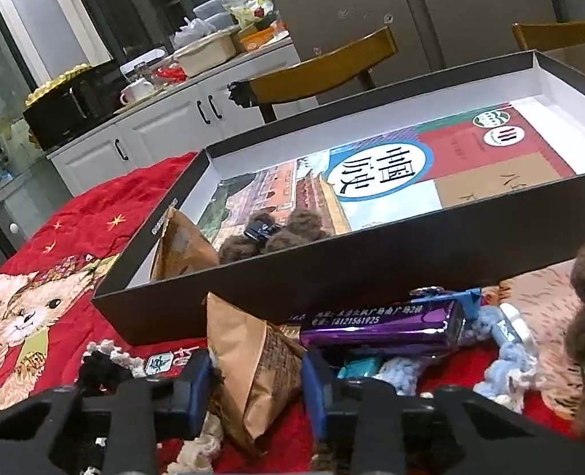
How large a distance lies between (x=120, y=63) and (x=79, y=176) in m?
0.731

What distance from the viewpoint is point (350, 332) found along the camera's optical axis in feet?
0.530

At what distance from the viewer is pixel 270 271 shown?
0.630ft

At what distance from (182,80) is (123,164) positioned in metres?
0.501

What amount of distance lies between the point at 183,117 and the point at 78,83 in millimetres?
563

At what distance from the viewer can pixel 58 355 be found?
26.6 cm

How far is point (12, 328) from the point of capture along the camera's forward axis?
0.342 m

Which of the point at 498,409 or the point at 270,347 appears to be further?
the point at 270,347

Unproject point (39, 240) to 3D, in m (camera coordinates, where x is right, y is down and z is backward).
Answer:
(-0.372, 0.001, -0.553)

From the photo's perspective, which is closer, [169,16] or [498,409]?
[498,409]

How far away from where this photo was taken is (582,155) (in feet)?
0.707

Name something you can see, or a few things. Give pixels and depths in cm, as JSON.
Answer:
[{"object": "red teddy-bear quilt", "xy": [61, 238], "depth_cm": 50.8}, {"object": "small mahjong-like tile", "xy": [161, 362], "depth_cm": 20.6}, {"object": "purple foil pack", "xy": [387, 332], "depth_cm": 15.3}, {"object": "brown paper packet", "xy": [255, 375], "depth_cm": 13.0}, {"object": "book", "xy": [404, 169], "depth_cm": 28.8}, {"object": "shallow black box", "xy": [433, 249], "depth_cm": 17.3}]

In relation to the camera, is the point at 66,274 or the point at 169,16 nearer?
the point at 66,274

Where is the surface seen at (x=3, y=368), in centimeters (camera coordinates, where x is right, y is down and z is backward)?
(-23.8, 10.7, -28.3)

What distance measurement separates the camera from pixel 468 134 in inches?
11.52

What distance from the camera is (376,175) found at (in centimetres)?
29.5

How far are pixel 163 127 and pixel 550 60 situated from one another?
5.899 feet

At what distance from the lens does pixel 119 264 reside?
0.847 ft
